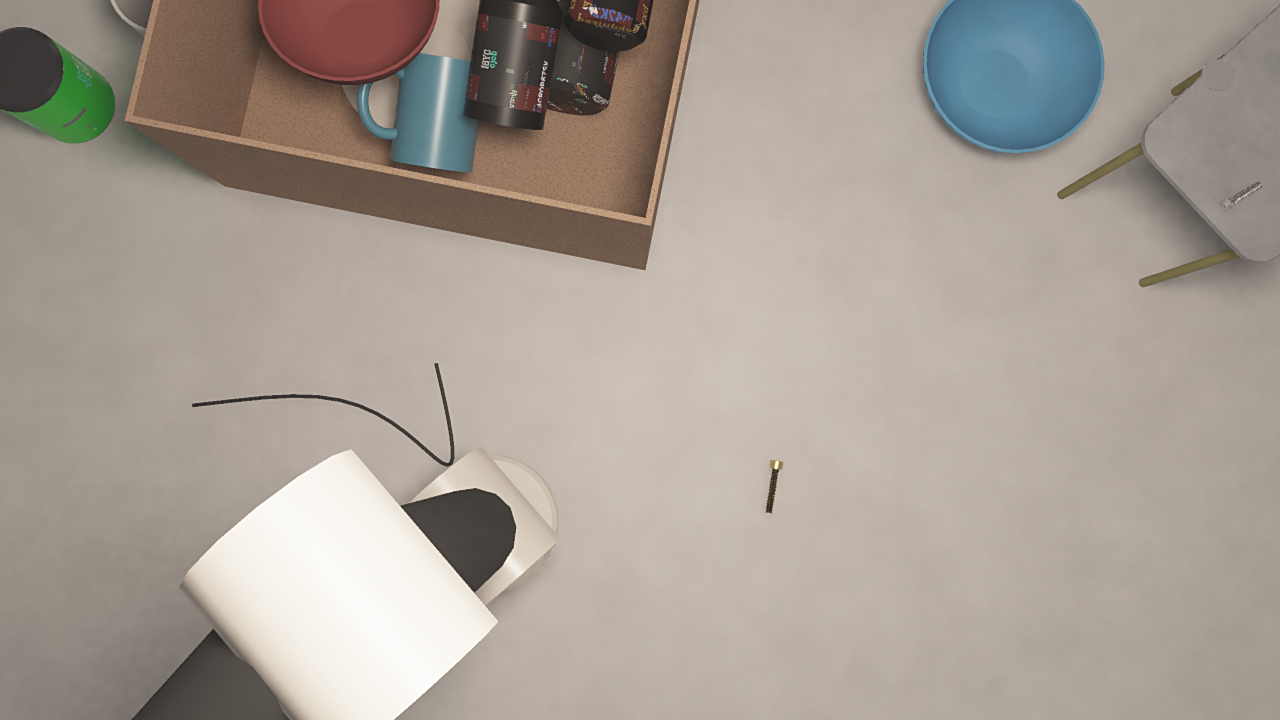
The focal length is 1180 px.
Is point column 362, row 149 less than 60 cm away from where the picture was taken? Return a boolean.
Answer: false
depth of the can at column 52, row 87
Use a full sentence.
Answer: The depth at the can at column 52, row 87 is 99.1 cm.
How far off is point column 356, row 618 from whoever took this picture? Use a full sentence.
Answer: From the look of it, point column 356, row 618 is 47.3 cm from the camera.
What is the depth value of the bolt at column 772, row 486? Use a full sentence.
Answer: The bolt at column 772, row 486 appears at a camera distance of 107.4 cm.
Are the camera and the bowl at column 1013, row 71 more than 250 cm apart? Return a boolean.
Answer: false
distance camera point column 1159, row 467
Use a full sentence.
Answer: The photo places point column 1159, row 467 at a depth of 108.8 cm.
Can you tell how far point column 1070, row 81 is from the camera? Use a full sentence.
Answer: The range from the camera to point column 1070, row 81 is 108.9 cm.
